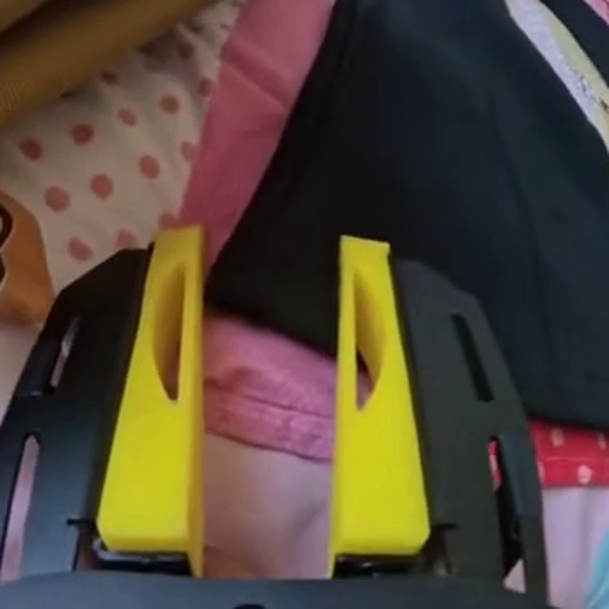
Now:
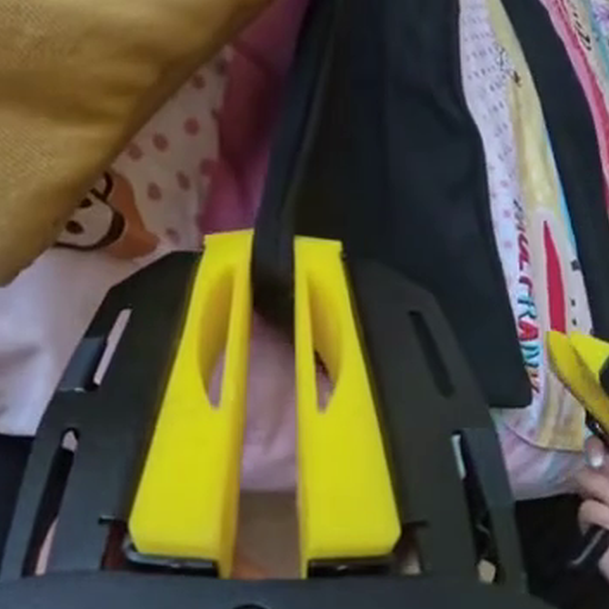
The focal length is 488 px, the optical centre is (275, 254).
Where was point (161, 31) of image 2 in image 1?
out of view
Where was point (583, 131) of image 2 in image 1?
out of view
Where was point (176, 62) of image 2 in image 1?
out of view
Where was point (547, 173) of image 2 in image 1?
out of view
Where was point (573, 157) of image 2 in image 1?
out of view
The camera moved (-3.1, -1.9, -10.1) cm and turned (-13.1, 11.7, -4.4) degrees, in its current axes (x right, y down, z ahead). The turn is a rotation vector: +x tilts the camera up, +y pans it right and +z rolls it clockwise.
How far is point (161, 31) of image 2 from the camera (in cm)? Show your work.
Same point in image 1: out of view, so can't triangulate
Depth by eye ≈ 15.1 cm
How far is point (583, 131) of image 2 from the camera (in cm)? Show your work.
Same point in image 1: out of view, so can't triangulate
Depth by eye ≈ 69.2 cm
